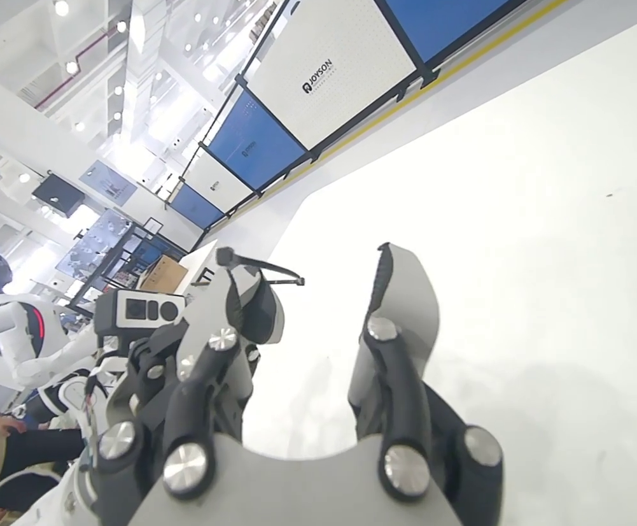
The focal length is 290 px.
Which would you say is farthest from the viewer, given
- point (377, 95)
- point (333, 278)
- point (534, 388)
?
point (377, 95)

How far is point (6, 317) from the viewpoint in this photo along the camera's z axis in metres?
1.03

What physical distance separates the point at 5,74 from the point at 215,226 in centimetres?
289.2

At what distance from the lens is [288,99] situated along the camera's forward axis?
100.52 inches

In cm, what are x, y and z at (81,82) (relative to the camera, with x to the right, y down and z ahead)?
(-331.8, -252.3, 405.9)

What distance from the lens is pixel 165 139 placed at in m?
5.01

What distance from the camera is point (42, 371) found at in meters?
1.02

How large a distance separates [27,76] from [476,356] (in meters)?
5.39

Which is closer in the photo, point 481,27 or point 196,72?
point 481,27

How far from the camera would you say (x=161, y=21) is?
13.569ft

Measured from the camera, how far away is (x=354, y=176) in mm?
578

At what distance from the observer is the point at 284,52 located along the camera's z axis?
224.6 cm

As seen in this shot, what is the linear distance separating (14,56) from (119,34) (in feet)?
4.38

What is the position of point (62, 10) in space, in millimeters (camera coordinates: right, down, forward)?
(-2913, -2877, 3299)

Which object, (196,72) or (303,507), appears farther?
(196,72)

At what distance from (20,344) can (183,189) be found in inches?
151.63

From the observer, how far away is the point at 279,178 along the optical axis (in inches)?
141.98
